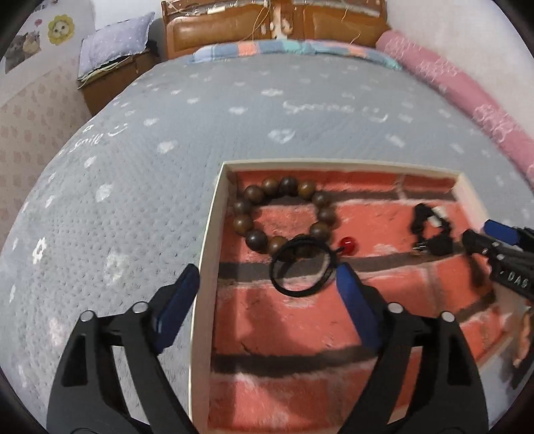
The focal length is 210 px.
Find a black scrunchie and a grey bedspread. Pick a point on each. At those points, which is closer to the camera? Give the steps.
Black scrunchie: pixel (293, 243), depth ≈ 16.0 cm
Grey bedspread: pixel (110, 223), depth ≈ 20.3 cm
Comparison: 16.0 < 20.3
Closer: black scrunchie
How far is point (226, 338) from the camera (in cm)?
13.3
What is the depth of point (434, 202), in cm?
20.6
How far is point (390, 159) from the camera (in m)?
0.263
